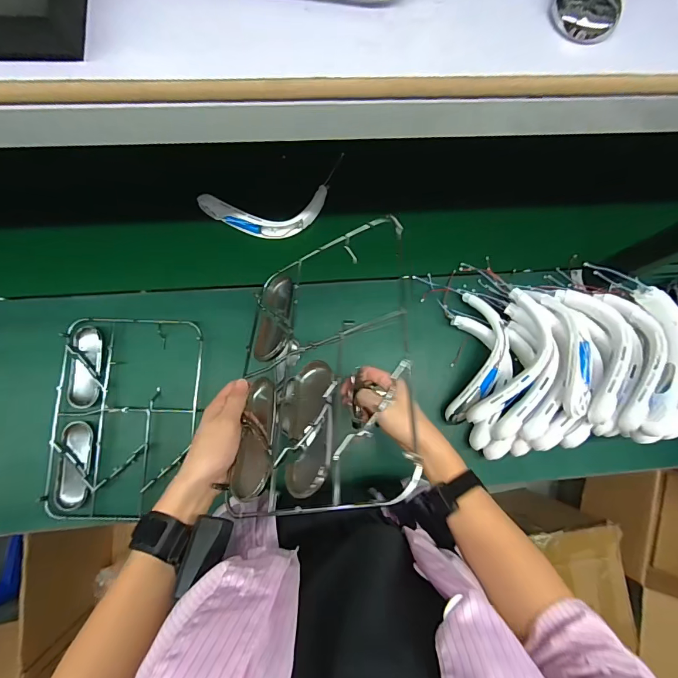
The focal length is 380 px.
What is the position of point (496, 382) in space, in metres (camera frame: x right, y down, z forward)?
(0.281, 0.077, 0.673)

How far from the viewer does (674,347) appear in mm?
627

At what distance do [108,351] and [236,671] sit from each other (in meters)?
0.597

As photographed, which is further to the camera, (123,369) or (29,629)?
(29,629)

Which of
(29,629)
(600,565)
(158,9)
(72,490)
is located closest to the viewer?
(158,9)

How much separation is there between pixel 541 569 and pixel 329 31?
1.656ft

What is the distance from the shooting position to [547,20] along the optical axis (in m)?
0.286

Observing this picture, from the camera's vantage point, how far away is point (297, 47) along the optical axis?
27.4 centimetres

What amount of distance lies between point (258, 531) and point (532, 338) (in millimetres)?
549

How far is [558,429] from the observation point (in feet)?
2.009

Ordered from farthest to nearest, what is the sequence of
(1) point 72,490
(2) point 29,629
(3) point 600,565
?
(3) point 600,565 > (2) point 29,629 > (1) point 72,490

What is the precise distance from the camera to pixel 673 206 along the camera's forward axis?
1.925ft

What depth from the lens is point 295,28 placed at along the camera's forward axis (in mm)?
275

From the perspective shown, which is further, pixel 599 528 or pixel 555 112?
pixel 599 528

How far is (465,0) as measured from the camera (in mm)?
287

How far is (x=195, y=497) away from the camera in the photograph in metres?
0.387

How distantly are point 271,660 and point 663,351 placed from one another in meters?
0.706

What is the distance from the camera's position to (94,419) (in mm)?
634

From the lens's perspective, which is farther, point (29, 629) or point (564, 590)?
point (29, 629)

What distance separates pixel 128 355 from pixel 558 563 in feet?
3.955

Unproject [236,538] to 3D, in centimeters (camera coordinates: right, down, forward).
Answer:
(-11.7, 22.7, 43.0)

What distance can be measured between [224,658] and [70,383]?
615mm

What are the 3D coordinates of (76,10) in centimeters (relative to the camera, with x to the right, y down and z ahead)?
(-17.2, -21.6, 24.8)
